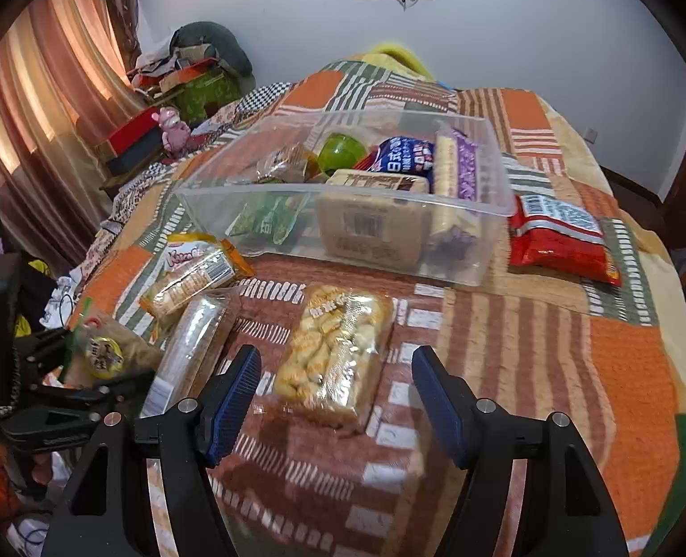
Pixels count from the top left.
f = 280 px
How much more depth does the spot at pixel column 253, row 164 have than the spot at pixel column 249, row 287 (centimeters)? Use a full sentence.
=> The distance from the camera to the spot at pixel column 253, row 164 exceeds that to the spot at pixel column 249, row 287 by 5.4 centimeters.
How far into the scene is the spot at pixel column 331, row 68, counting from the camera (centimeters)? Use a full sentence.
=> The camera is separated from the spot at pixel column 331, row 68 by 62.3 centimeters.
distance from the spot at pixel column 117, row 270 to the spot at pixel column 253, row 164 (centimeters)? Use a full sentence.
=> The spot at pixel column 253, row 164 lies at a distance from the spot at pixel column 117, row 270 of about 22.4 centimeters.
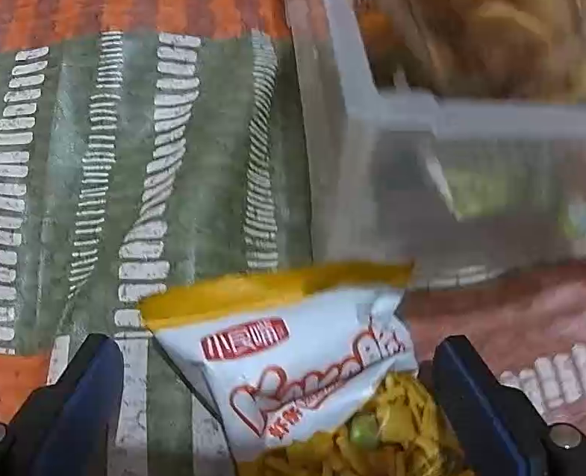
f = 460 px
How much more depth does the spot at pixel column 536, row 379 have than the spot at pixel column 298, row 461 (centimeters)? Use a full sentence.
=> The distance from the camera to the spot at pixel column 536, row 379 exceeds that to the spot at pixel column 298, row 461 by 2.2 centimeters.
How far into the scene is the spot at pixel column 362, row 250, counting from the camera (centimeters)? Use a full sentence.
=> The camera is separated from the spot at pixel column 362, row 250 by 10.8 centimeters.
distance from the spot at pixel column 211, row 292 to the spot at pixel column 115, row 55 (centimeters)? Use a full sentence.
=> The spot at pixel column 115, row 55 lies at a distance from the spot at pixel column 211, row 292 of about 11.2 centimeters.
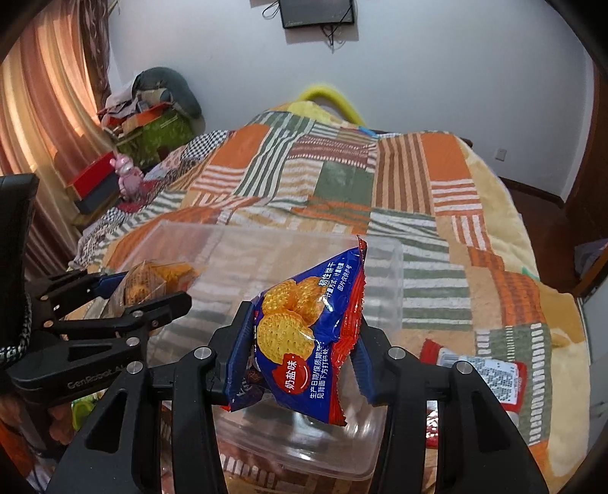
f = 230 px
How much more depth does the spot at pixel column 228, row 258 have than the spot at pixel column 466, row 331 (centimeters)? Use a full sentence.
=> The distance from the camera to the spot at pixel column 228, row 258 exceeds that to the spot at pixel column 466, row 331 by 13.1 centimeters.
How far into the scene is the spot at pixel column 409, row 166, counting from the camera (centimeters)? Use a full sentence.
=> The camera is separated from the spot at pixel column 409, row 166 by 45.7 centimeters.
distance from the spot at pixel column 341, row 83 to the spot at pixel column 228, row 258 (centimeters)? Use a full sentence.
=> The spot at pixel column 228, row 258 lies at a distance from the spot at pixel column 341, row 83 of about 133.2 centimeters.
